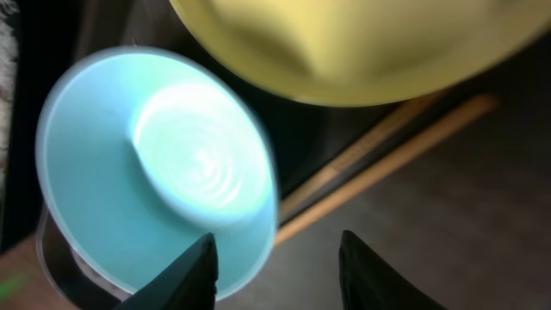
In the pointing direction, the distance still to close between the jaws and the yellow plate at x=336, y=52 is 7.8 centimetres.
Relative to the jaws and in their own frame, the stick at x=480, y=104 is 10.0 centimetres right, 3.7 centimetres up and 6.0 centimetres forward.
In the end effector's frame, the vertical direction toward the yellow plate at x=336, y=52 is up.
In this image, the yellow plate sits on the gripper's right.
